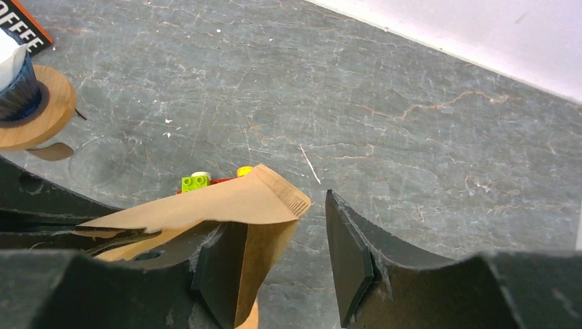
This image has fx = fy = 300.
Query: Looking at this photo, what's the depth of pixel (188, 206)?
A) 72 mm
B) 123 mm
Result: B
Query: If I drew a straight line from pixel (272, 213) to pixel (55, 208), how long would it be?
A) 162 mm
B) 317 mm
C) 83 mm
D) 42 mm
Result: C
Query: At what distance from the camera does pixel (340, 106) appear?
A) 1345 mm
B) 2252 mm
C) 803 mm
D) 480 mm
Result: D
Query: Pixel (55, 208) — depth?
A) 13 mm
B) 55 mm
C) 27 mm
D) 112 mm
Result: D
Query: Camera distance of pixel (62, 214)?
A) 199 mm
B) 114 mm
Result: B
Query: So how far is pixel (62, 214) from pixel (214, 247)?
A) 46 mm
B) 29 mm
C) 121 mm
D) 75 mm
Result: D
